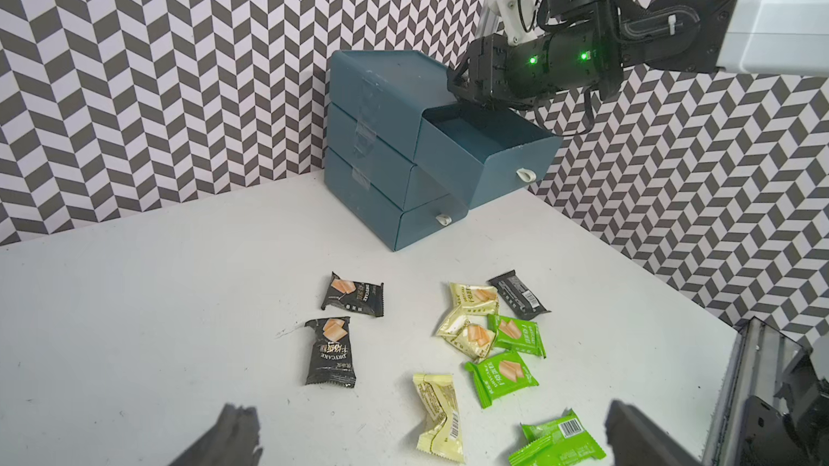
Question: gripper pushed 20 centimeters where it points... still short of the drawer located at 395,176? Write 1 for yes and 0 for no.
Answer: 1

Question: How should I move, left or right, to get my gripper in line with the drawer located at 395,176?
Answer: It's left for the drawer located at 395,176.

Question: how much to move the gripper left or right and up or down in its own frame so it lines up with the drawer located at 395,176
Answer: Shift 1.7 centimeters to the left and 11.6 centimeters down.

